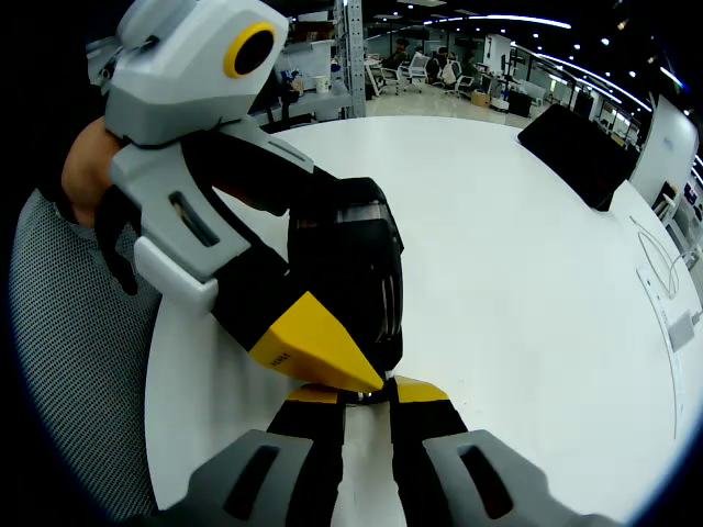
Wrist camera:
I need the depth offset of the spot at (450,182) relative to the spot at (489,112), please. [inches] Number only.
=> -102.0
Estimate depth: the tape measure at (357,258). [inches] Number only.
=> 3.0
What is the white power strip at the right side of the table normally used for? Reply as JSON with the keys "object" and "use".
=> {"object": "power strip", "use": "supplying electricity to several plugged-in devices"}
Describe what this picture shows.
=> A gripper with yellow-tipped jaws meets another grey, black and yellow device over a white table, with an office area in the background.
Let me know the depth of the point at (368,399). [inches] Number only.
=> 4.3
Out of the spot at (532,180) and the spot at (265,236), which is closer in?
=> spot at (265,236)
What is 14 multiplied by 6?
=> 84
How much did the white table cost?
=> Can't tell from the photo.
